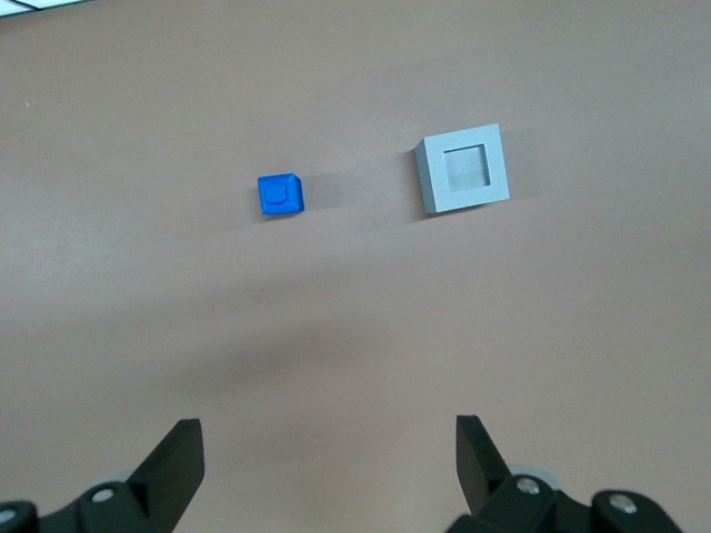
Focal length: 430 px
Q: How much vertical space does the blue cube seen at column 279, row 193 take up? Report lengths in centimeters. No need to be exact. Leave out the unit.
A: 8
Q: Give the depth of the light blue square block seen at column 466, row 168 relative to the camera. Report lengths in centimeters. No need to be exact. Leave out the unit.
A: 52
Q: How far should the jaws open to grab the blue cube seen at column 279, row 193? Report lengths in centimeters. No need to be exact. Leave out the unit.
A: 5
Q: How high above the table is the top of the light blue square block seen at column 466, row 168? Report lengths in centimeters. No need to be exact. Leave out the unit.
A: 8
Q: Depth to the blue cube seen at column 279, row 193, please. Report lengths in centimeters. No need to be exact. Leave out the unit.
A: 51
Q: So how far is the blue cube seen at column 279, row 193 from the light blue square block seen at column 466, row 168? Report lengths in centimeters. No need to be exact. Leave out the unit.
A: 23
